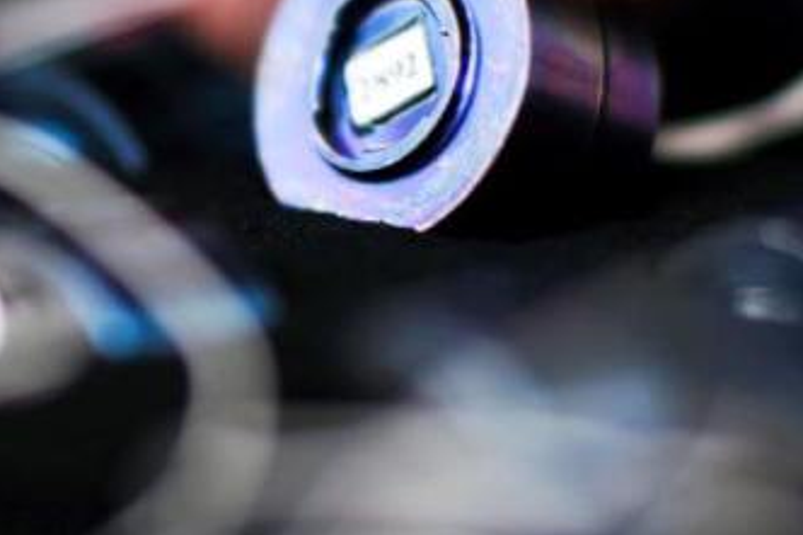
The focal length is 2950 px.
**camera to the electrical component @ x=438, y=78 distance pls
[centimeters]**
Around 16.6 cm.

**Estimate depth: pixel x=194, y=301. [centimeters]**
Around 16.6 cm.

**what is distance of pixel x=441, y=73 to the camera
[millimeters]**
Around 165 mm.

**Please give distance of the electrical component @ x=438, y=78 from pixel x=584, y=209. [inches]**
Around 0.4 in.

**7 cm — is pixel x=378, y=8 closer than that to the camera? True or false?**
False.

